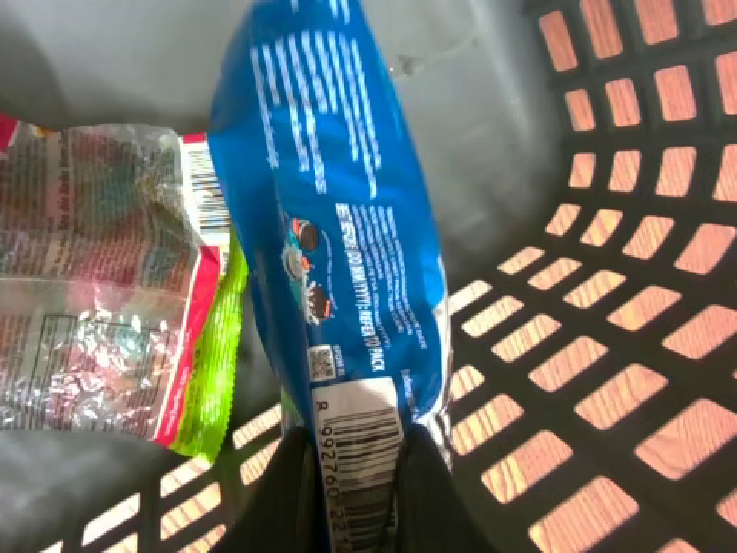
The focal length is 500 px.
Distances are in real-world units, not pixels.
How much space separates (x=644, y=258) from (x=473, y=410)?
0.298 feet

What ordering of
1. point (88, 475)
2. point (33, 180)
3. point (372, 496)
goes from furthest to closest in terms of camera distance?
point (88, 475) > point (33, 180) > point (372, 496)

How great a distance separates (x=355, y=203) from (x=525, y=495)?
0.353 ft

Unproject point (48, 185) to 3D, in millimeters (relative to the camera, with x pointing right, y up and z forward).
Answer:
(-105, 30, 158)

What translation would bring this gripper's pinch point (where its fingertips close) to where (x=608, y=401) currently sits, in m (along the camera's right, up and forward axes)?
(0.078, -0.004, 0.059)

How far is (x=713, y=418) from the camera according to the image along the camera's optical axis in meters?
0.13

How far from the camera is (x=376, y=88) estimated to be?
0.08 m

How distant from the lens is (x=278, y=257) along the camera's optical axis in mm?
75

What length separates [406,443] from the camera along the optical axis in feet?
0.24

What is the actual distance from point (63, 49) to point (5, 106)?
0.03 metres

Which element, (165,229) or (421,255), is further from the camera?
(165,229)

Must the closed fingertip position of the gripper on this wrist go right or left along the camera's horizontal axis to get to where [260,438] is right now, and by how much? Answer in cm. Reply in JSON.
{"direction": "left", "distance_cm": 4.1}

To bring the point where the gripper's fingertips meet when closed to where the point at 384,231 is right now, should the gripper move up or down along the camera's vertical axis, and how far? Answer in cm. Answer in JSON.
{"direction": "up", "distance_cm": 4.1}

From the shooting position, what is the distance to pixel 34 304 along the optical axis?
0.16 meters

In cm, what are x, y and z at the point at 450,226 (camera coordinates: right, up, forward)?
(4.0, 2.5, 24.7)

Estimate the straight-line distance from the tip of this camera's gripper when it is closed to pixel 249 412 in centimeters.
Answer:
14.3

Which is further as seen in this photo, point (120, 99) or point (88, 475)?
point (88, 475)

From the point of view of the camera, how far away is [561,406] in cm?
16.0

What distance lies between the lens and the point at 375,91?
7.7 cm

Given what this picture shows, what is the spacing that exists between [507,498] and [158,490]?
0.484ft

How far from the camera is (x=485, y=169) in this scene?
24.7 cm

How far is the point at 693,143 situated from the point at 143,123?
8.42 inches

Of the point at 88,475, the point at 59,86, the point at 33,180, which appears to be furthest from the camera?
the point at 88,475

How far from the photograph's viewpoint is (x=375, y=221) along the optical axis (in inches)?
2.99

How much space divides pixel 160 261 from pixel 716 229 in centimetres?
19.8

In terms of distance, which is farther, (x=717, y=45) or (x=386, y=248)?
(x=717, y=45)

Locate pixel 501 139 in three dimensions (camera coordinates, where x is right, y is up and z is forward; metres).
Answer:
(0.065, 0.067, 0.247)
